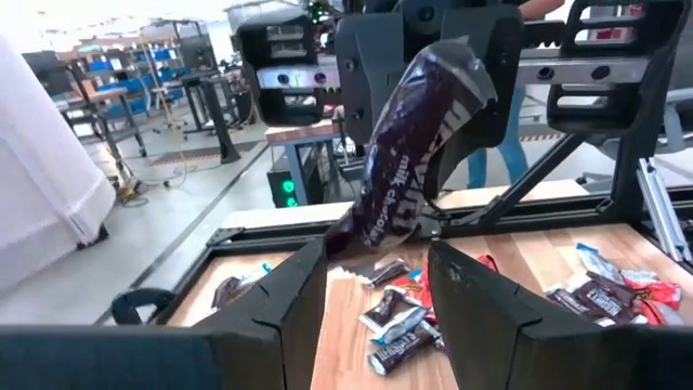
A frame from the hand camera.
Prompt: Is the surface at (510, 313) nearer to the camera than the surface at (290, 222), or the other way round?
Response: the surface at (510, 313)

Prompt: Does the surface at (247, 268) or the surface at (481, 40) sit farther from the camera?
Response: the surface at (247, 268)

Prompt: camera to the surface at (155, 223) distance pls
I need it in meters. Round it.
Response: 3.13 metres

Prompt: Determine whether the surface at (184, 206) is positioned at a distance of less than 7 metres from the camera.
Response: yes

